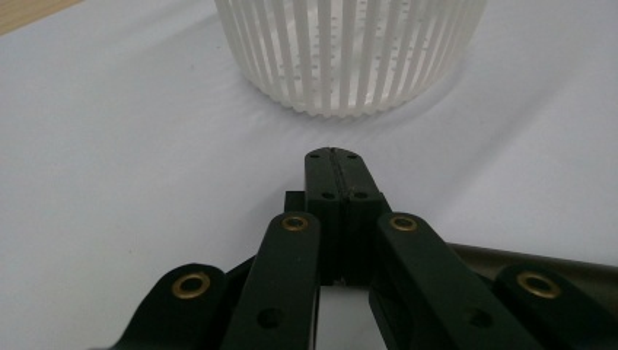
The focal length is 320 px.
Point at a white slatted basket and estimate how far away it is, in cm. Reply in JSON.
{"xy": [341, 57], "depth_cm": 11.1}
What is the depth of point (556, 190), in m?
0.12
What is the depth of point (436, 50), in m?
0.12
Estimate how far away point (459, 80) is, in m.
0.16
